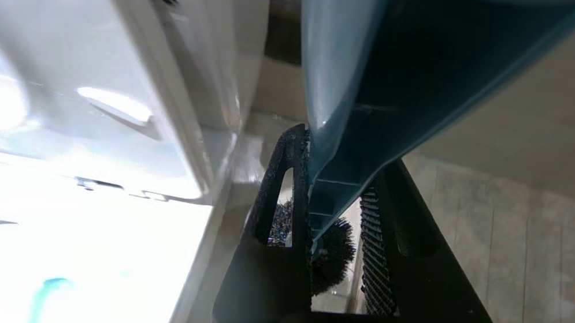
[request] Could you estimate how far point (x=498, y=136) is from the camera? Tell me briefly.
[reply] Depth: 68.0 centimetres.
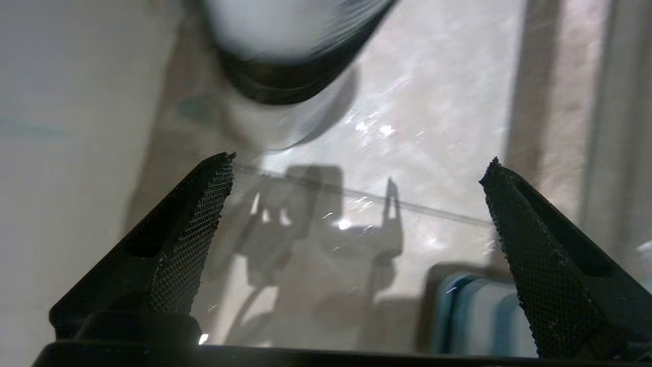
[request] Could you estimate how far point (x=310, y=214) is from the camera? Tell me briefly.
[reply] Depth: 27.8 centimetres.
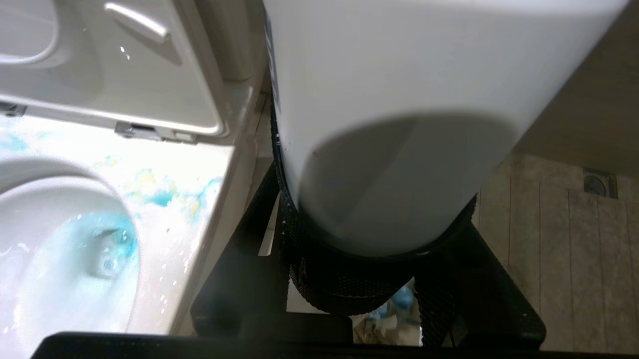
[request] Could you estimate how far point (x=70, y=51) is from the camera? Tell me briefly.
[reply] Depth: 27.1 centimetres.
